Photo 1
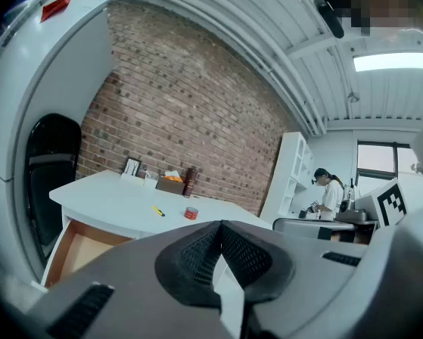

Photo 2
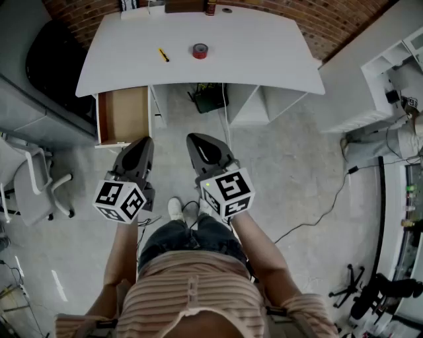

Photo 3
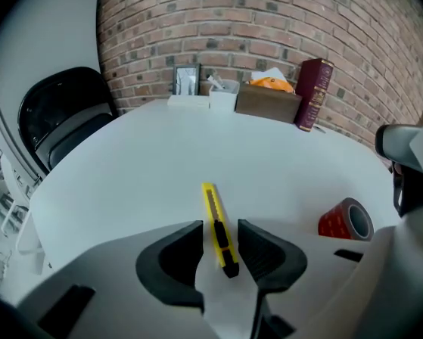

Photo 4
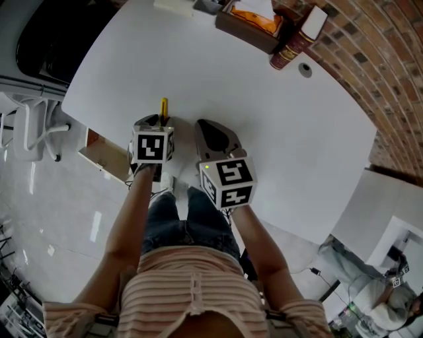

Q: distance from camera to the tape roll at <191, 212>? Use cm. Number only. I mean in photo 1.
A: 53.4
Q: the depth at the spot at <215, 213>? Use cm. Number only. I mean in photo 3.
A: 12.6
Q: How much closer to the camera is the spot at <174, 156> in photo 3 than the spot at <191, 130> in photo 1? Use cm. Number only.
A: 79.0
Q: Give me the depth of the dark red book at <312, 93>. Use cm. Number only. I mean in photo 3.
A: 21.2
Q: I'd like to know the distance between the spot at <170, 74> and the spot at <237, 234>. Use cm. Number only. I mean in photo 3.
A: 59.6
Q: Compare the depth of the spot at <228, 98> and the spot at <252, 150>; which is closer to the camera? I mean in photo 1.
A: spot at <228, 98>
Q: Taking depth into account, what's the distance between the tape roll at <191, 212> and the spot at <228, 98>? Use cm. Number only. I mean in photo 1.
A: 115.7
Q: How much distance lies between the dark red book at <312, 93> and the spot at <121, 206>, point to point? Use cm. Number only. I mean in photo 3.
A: 48.9
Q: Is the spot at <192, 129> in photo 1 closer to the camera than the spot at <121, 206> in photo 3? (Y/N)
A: N.
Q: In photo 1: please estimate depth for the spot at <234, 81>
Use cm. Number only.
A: 110.0
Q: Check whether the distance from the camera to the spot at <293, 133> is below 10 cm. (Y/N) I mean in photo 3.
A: N.
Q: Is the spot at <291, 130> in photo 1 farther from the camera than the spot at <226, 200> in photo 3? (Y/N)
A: Y.
